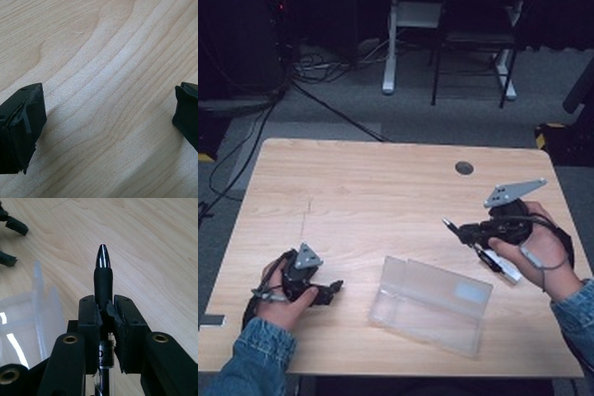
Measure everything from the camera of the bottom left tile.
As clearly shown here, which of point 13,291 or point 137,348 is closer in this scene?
point 137,348

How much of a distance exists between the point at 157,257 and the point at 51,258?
0.615ft

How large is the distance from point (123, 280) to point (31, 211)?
263 millimetres

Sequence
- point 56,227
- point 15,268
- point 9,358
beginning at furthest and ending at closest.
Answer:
point 56,227, point 15,268, point 9,358

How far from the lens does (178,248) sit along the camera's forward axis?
1.070 feet

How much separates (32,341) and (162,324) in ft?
0.617

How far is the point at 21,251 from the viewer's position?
33.3 centimetres

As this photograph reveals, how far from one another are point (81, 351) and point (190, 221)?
38.2 centimetres

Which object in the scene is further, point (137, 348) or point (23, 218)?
point (23, 218)

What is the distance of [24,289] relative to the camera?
29.5 cm

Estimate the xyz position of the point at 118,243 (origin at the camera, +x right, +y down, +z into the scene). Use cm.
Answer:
(3.5, -10.0, 33.5)

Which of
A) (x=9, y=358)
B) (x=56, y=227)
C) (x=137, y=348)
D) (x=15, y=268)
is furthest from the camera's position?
(x=56, y=227)

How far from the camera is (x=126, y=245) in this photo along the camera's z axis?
333mm

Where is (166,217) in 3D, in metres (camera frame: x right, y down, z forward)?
(0.133, -0.158, 0.363)

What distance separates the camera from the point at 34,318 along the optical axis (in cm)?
27.0

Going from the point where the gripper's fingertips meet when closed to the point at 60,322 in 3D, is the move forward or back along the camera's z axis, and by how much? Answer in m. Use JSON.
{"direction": "forward", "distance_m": 0.152}

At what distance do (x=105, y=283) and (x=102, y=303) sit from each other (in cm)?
1.2

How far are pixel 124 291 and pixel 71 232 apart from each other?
0.536 ft

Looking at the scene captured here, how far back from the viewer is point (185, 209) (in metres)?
0.371

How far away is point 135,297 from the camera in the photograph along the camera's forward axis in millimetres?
284

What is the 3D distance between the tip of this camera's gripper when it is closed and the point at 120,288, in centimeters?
18.2

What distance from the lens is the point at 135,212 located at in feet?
1.222

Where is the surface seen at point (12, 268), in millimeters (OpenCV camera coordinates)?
(-158, -52, 315)

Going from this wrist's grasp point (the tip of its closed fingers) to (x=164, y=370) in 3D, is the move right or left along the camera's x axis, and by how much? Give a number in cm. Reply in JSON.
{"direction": "right", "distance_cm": 1.8}

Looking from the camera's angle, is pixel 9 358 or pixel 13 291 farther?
pixel 13 291

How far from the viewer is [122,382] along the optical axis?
0.229 m

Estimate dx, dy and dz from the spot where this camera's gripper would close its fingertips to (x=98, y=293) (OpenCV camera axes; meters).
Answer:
(-0.003, -0.009, -0.006)
